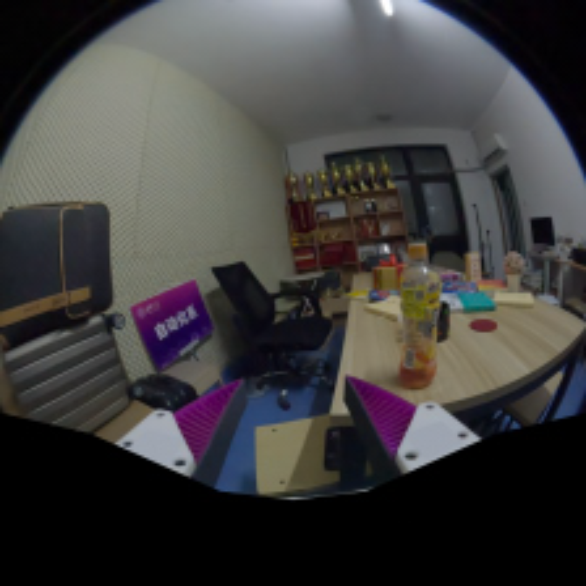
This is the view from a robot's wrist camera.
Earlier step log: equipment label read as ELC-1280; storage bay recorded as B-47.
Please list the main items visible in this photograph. Table, bottle, chair, suitcase, sign, trophies, shelves
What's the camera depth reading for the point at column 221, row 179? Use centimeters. Somewhere near 184 cm.
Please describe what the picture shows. The picture shows a fisheye view of an office-like room, with a gripper in the foreground and furniture and various objects beyond it.
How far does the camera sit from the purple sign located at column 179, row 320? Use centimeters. Depth: 132 cm.
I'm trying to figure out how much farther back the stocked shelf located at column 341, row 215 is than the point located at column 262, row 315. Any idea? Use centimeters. Estimated 159 cm.
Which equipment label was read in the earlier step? ELC-1280
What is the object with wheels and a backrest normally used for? Sitting
